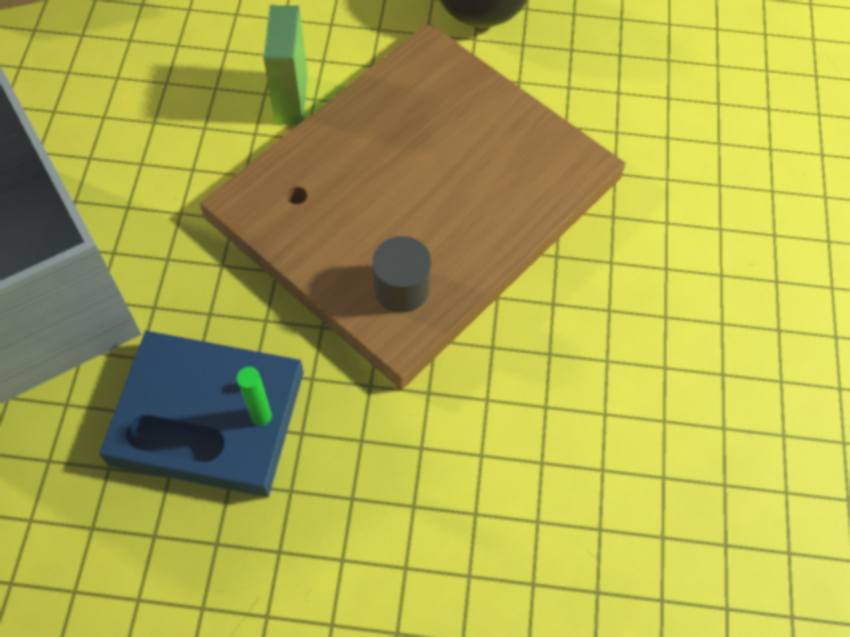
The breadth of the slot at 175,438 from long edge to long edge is 1.7 centimetres.
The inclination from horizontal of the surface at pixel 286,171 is 0 degrees.
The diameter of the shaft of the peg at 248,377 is 0.9 centimetres.
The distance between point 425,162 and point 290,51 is 8.6 centimetres.
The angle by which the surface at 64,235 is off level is 0 degrees.
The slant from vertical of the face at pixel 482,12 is 2 degrees.
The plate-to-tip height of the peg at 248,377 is 4.2 centimetres.
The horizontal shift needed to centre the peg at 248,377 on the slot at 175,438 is 3.8 centimetres.
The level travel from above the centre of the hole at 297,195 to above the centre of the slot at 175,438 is 13.7 centimetres.
